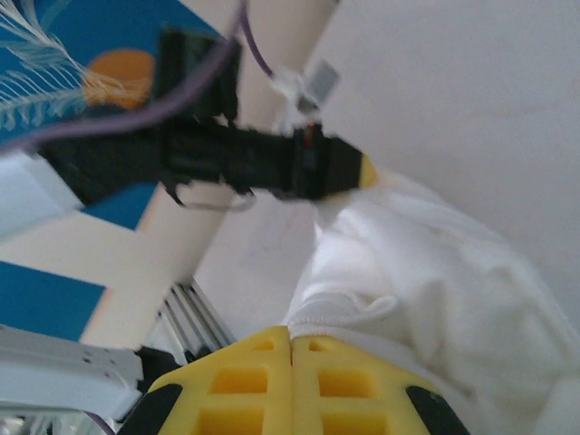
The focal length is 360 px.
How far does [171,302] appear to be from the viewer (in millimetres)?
745

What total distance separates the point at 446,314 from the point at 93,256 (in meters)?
0.636

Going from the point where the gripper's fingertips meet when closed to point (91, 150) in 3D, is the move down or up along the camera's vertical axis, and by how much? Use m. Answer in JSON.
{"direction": "up", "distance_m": 0.082}

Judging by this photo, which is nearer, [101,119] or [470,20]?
[101,119]

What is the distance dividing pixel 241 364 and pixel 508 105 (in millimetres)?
403

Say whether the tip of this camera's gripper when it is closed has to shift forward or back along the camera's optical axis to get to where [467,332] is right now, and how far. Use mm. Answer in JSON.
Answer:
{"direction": "forward", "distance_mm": 119}

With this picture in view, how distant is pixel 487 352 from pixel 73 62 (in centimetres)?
66.2

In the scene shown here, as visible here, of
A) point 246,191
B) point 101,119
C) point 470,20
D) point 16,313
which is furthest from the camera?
point 16,313

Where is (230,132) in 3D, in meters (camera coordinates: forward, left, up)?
(0.304, 0.049, 0.072)

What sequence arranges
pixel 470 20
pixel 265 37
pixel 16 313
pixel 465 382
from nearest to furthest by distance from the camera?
pixel 465 382
pixel 470 20
pixel 16 313
pixel 265 37

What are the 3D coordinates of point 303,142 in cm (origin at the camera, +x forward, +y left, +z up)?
(30.3, -1.3, 6.4)

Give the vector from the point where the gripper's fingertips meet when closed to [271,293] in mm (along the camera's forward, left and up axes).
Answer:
(431, 26, -78)

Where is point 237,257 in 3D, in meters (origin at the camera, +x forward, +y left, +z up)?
(0.626, 0.088, -0.071)

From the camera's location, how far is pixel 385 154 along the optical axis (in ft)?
1.519

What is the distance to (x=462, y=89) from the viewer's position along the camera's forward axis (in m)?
0.412

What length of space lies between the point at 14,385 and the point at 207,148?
0.296 m

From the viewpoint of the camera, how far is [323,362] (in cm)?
7.2

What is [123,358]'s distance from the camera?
1.377 ft

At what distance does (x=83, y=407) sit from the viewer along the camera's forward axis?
1.246 feet

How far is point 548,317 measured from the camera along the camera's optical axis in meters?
0.233

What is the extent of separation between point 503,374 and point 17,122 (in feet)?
2.235

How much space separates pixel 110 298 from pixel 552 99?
2.480 ft

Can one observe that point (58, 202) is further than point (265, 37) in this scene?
No

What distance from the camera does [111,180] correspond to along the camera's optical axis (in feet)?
0.889

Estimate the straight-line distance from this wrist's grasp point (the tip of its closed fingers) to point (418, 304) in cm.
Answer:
14.3

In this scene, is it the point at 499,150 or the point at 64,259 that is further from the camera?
the point at 64,259

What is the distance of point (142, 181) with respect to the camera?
0.924 ft
